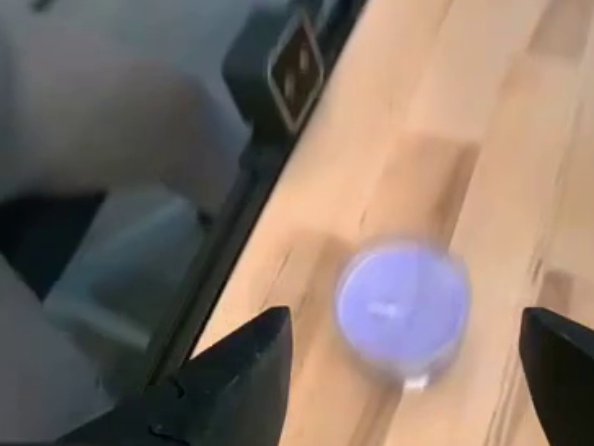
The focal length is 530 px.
### So how far away from us is the surface at (4, 263) in this picture? Measure in inches.
roughly 25.9 inches

### Depth reading at the purple candle seen at (400, 304)? Measure in inches.
roughly 7.8 inches

### Please give distance of the purple candle seen at (400, 304) from the surface at (203, 404). Measure in inches.
roughly 5.6 inches

